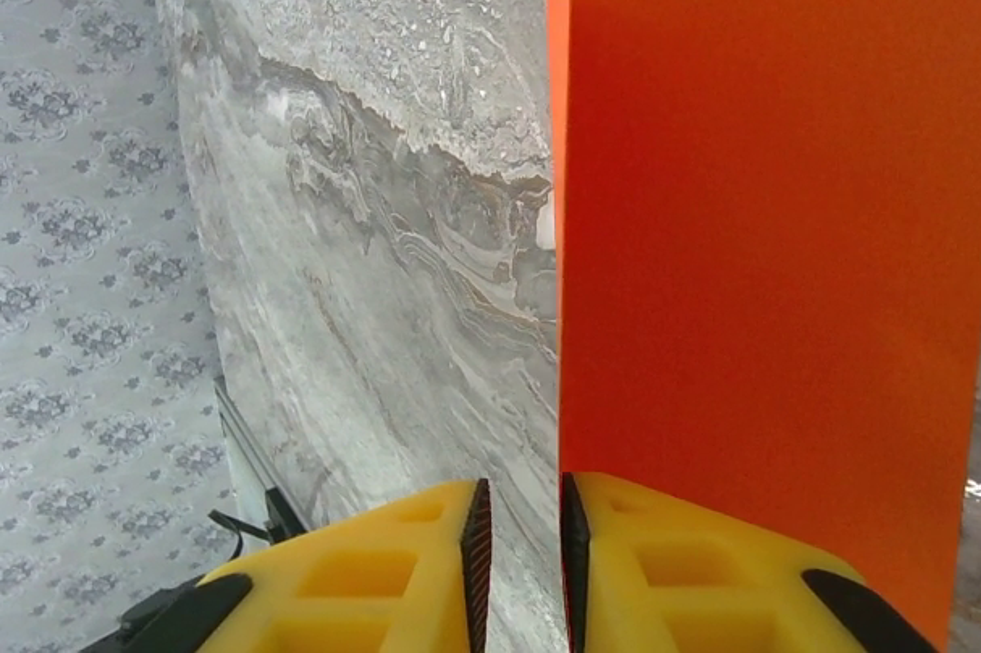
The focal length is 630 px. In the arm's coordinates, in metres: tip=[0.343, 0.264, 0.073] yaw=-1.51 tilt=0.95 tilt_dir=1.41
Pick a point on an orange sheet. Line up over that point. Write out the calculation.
Orange sheet: pixel (784, 91)
Where the gripper would land: (744, 399)
Error right in the image ≈ 0.005 m
Error up in the image ≈ 0.059 m
Image right, in the arm's axes = (cos(yaw), sin(yaw)) = (cos(-1.51), sin(-1.51)) = (0.061, -0.998)
Image up, in the arm's axes = (-sin(yaw), cos(yaw)) = (0.998, 0.061)
Move = error right · image right + error up · image up = 0.005 · (0.061, -0.998) + 0.059 · (0.998, 0.061) = (0.059, -0.001) m
New position = tip + move = (0.343, 0.264) + (0.059, -0.001) = (0.402, 0.263) m
Length of the move = √(0.059² + (-0.001)²) = 0.059 m
Lined up before moving (within 0.02 m)? 0.059 ≥ 0.02, so no
